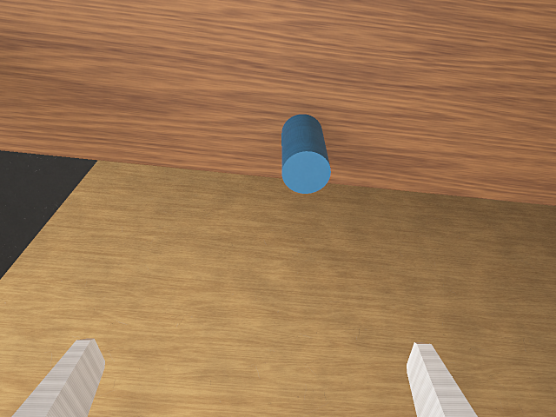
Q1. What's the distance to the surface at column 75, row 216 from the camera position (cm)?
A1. Approx. 65.0 centimeters.

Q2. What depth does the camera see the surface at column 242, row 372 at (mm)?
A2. Approx. 455 millimeters.

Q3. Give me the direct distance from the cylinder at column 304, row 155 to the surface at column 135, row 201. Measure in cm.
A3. Approx. 55.2 centimeters.

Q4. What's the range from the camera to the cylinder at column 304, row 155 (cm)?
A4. Approx. 22.9 centimeters.

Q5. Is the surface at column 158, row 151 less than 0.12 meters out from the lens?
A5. No.

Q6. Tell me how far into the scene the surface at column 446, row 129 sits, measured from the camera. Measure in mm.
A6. Approx. 282 millimeters.

